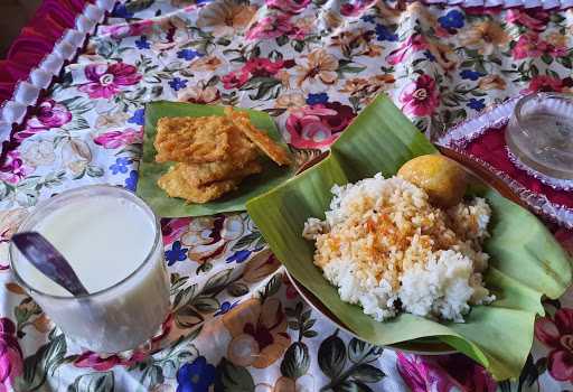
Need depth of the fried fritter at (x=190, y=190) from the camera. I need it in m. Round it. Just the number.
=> 0.59
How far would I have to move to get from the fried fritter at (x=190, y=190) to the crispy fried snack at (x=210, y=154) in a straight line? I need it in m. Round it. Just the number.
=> 0.03
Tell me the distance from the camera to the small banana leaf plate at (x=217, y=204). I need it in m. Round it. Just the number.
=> 0.60
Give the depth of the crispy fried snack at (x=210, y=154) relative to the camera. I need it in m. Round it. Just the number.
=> 0.60
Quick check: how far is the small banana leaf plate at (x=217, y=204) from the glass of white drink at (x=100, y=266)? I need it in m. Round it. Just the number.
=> 0.12
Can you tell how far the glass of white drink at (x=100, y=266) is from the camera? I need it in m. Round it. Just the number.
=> 0.50
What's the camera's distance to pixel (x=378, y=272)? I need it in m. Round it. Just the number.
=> 0.51
